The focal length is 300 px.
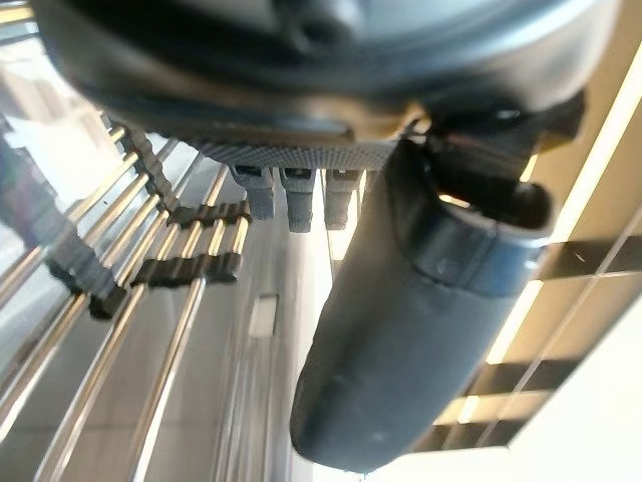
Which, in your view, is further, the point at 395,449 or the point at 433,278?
the point at 395,449

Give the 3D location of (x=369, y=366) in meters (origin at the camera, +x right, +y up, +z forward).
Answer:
(0.008, -0.026, 0.071)

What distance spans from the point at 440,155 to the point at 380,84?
1.8 centimetres

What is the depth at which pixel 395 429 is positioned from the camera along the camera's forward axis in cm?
7.5

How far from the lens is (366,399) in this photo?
0.074 m

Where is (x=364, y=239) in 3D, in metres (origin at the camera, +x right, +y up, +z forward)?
(0.006, 0.002, 0.062)

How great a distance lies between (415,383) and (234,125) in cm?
6.6

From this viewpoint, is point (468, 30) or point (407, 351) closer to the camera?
point (468, 30)

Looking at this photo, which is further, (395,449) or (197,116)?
(395,449)

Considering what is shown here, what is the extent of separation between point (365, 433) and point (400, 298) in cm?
3.9

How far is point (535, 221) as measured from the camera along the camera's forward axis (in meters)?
0.057

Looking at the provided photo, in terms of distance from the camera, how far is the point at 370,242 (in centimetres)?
6.1

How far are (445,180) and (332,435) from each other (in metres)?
0.069

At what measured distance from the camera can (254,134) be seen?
0.061 metres

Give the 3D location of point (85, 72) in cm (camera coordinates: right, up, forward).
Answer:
(-4.3, 3.1, 5.4)

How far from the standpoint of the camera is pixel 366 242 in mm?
62

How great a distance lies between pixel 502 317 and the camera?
0.205 feet

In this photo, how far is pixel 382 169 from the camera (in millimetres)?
61

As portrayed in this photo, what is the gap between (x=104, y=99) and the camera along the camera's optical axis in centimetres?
5.8

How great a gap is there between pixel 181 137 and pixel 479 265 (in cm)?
6.9

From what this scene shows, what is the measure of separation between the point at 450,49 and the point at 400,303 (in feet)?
0.147
